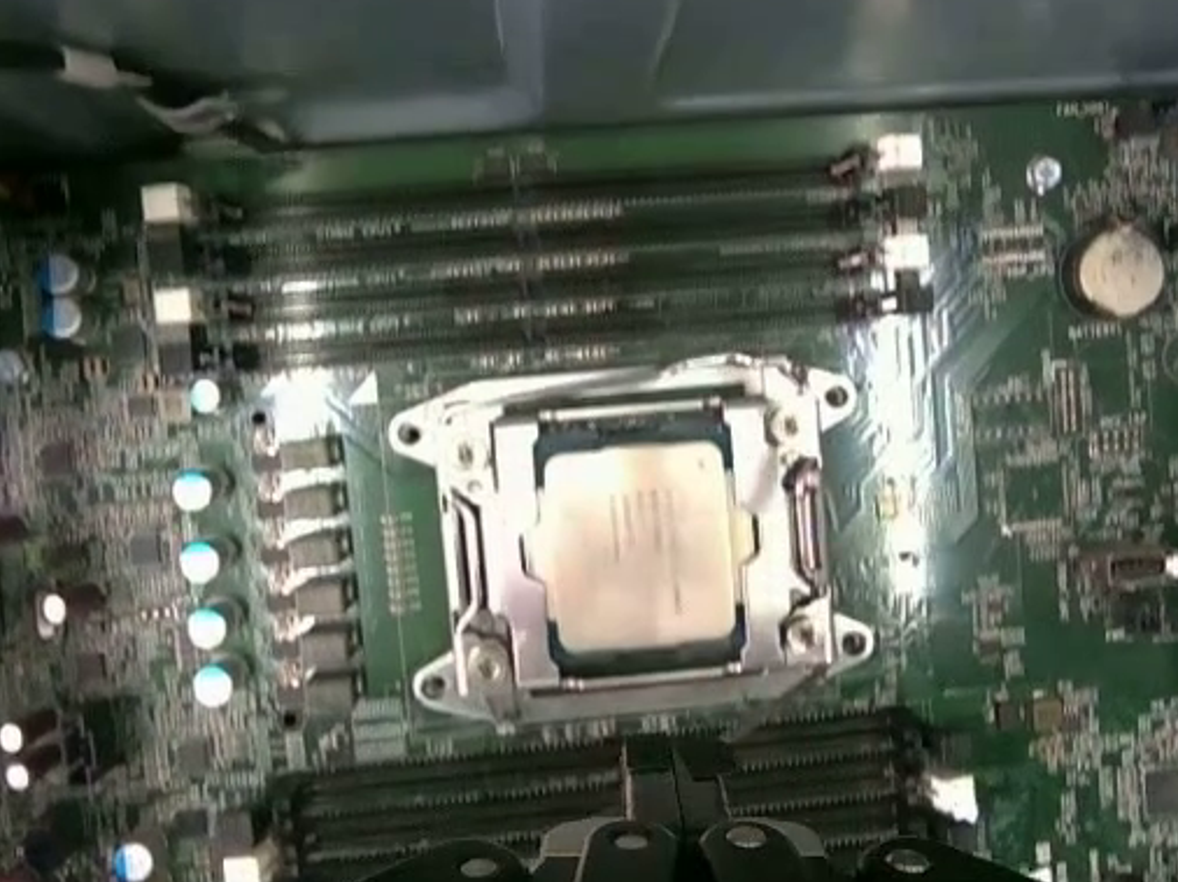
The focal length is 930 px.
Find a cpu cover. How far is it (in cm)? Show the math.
Location: (485, 552)
Edges: (442, 555), (822, 520)
Size in the image = sqrt((822 - 442)^2 + (555 - 520)^2) = 382 px
Real size ≈ 8.3 cm
Distance = focal length * real size / size in the image = 930 * 8.3 / 382 = 20.2 cm
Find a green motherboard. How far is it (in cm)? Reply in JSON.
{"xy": [1037, 622], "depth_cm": 21.3}
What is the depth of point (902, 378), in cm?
20.8
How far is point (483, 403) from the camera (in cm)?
19.9
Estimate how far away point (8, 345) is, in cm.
19.4
